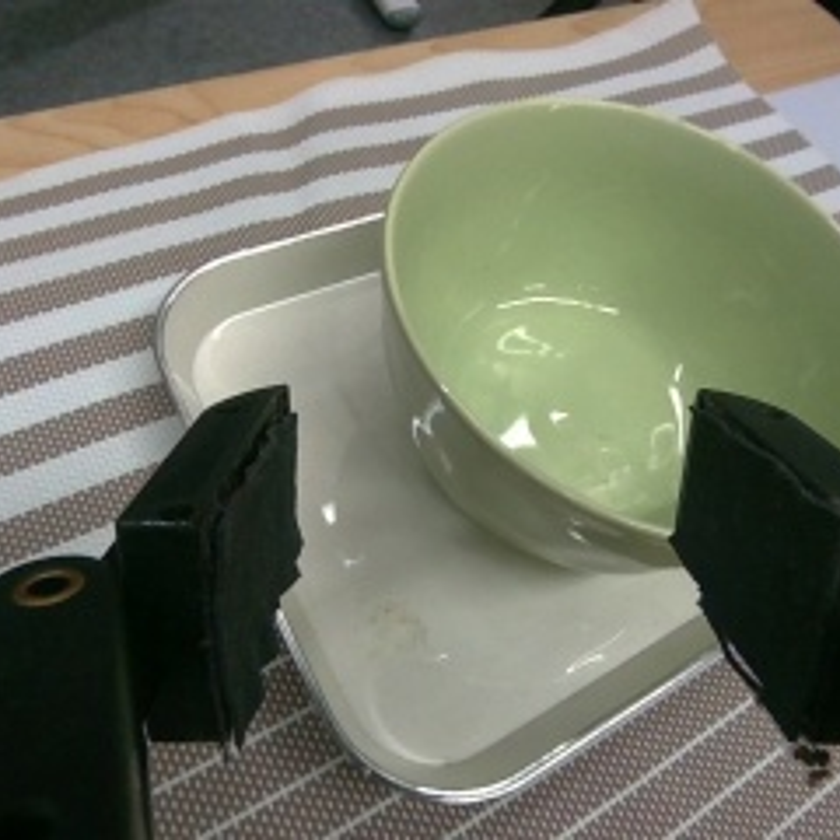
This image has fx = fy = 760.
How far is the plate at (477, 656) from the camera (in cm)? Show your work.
Real span ≈ 15.1 cm
Edge pixels: (249, 253), (574, 751)
Span in pixels = √((574 − 249)² + (751 − 253)²) = 595 px
Distance = focal length × real span ÷ span in pixels = 760 × 15.1 ÷ 595 = 19.3 cm
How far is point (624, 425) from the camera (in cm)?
22.0
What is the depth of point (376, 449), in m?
0.203
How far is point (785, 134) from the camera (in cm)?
31.6
